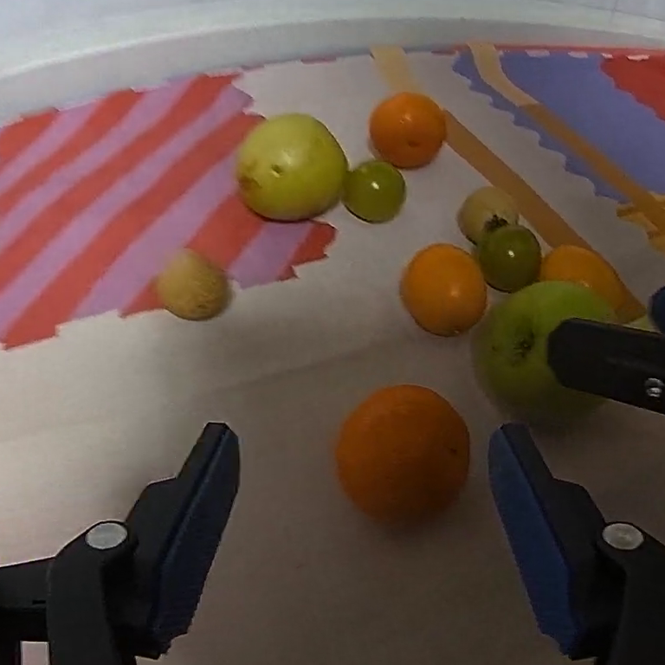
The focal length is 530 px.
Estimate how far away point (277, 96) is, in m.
0.325
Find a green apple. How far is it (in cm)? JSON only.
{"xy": [290, 161], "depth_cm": 21.8}
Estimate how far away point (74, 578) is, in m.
0.061
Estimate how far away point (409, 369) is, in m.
0.196
